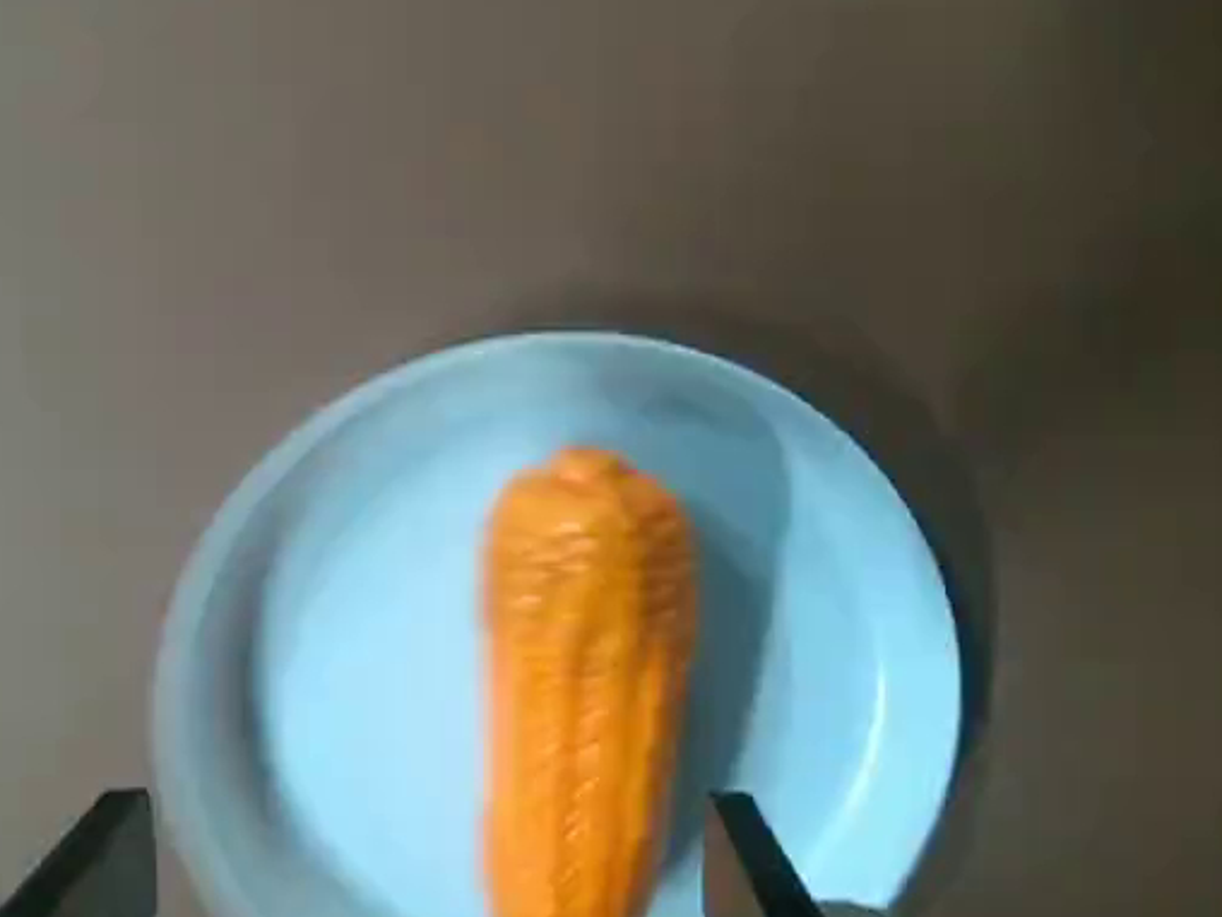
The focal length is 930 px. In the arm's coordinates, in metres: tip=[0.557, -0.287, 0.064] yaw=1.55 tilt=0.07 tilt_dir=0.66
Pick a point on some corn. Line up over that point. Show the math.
Corn: pixel (585, 711)
Going straight down, the gripper lands at: (438, 660)
Error right in the image ≈ 0.028 m
Error up in the image ≈ 0.005 m (measured parallel to the ground, though from here the point appears below the landing spot)
Image right, in the arm's axes = (cos(yaw), sin(yaw)) = (cos(1.55), sin(1.55)) = (0.021, 1.000)
Image up, in the arm's axes = (-sin(yaw), cos(yaw)) = (-1.000, 0.021)
Move = error right · image right + error up · image up = 0.028 · (0.021, 1.000) + 0.005 · (-1.000, 0.021) = (-0.004, 0.028) m
New position = tip + move = (0.557, -0.287) + (-0.004, 0.028) = (0.553, -0.259) m
Distance to move = √((-0.004)² + 0.028²) = 0.028 m
Lined up before moving (within 0.02 m)? 0.028 ≥ 0.02, so no
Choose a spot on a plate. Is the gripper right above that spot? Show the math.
Plate: pixel (845, 639)
Going straight down, the gripper lands at: (438, 660)
Error right in the image ≈ 0.095 m
Error up in the image ≈ 0.004 m
Image right, in the arm's axes = (cos(yaw), sin(yaw)) = (cos(1.55), sin(1.55)) = (0.021, 1.000)
Image up, in the arm's axes = (-sin(yaw), cos(yaw)) = (-1.000, 0.021)
Move = error right · image right + error up · image up = 0.095 · (0.021, 1.000) + 0.004 · (-1.000, 0.021) = (-0.002, 0.095) m
New position = tip + move = (0.557, -0.287) + (-0.002, 0.095) = (0.555, -0.192) m
Distance to move = √((-0.002)² + 0.095²) = 0.095 m
Lined up (within 0.02 m)? 0.095 ≥ 0.02, so no
